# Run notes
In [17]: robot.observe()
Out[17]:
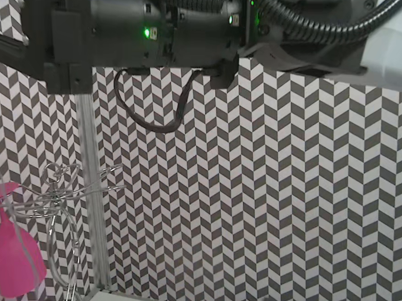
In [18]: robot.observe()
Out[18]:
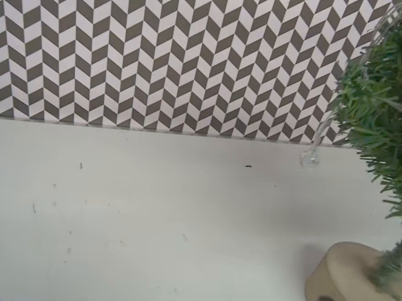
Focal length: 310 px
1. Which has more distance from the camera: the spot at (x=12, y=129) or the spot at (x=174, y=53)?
The spot at (x=174, y=53)
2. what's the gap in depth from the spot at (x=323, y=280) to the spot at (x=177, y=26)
Approximately 0.154 m
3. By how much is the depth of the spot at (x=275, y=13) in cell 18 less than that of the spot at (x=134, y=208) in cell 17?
0.269 m
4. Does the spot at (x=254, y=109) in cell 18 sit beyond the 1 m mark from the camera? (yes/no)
No
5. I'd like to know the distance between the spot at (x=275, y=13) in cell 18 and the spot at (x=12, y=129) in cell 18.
Approximately 0.461 m
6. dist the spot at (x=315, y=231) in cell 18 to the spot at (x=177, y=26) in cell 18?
Approximately 0.344 m
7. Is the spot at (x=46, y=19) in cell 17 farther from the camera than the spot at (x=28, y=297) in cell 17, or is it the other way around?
The spot at (x=28, y=297) in cell 17
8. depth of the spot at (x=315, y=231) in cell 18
Approximately 0.466 m
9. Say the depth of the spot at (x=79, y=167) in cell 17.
Approximately 0.754 m
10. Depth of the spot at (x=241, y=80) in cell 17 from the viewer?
Approximately 0.678 m
